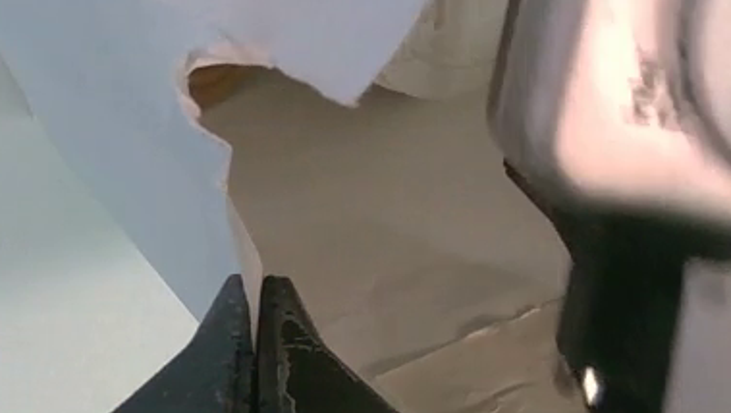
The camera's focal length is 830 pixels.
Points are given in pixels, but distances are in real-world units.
Query: Checking: how far is the spot at pixel (608, 78) from the spot at pixel (16, 344)?
Result: Around 302 millimetres.
Query: Checking: how far is the spot at pixel (6, 217) from the spot at pixel (74, 388)?
Result: Around 76 millimetres.
Query: Checking: how far is the spot at pixel (43, 348) from the spot at pixel (74, 282)?
Result: Around 29 millimetres.
